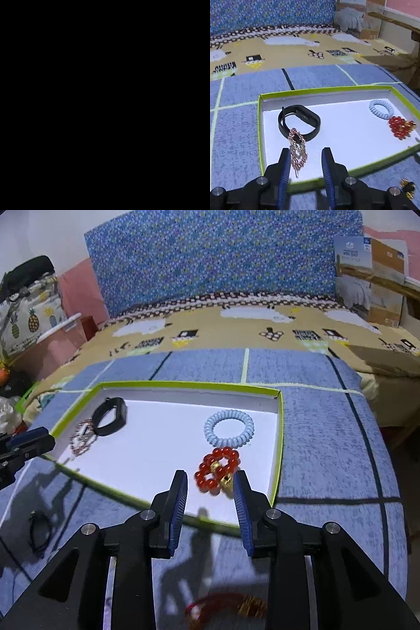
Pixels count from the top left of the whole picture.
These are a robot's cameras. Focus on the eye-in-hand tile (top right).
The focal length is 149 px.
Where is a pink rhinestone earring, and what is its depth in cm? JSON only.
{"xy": [299, 153], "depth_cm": 17.2}
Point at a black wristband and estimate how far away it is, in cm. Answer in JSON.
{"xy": [300, 122], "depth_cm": 23.2}
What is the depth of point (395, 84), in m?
0.36
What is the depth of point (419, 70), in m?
0.67
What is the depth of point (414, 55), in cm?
90.8
